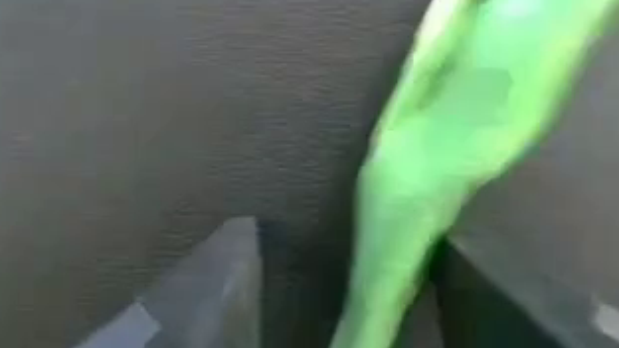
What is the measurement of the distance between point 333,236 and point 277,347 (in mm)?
20

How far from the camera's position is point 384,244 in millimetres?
95

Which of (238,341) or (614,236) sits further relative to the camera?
(614,236)

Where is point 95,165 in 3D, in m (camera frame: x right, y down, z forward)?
(-0.034, -0.001, 0.102)

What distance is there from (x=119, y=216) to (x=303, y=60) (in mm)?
39

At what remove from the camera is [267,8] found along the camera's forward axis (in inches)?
3.99

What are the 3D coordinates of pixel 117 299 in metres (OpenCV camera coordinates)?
(-0.031, 0.020, 0.104)

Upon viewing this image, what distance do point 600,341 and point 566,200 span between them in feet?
0.137

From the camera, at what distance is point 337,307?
0.106 meters

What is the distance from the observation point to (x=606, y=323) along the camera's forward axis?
72 millimetres

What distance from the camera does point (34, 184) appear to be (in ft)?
0.333

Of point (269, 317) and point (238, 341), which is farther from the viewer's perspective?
point (269, 317)

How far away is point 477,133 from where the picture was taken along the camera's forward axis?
0.090 m

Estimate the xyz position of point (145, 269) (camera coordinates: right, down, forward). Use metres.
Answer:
(-0.026, 0.015, 0.103)

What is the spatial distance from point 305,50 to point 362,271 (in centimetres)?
3.6

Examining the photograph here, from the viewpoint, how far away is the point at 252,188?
103 mm

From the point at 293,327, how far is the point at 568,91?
0.194 feet

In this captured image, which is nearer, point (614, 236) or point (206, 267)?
point (206, 267)

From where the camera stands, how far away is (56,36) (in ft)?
0.328

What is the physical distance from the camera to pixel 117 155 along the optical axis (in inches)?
4.01

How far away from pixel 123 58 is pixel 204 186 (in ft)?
0.079
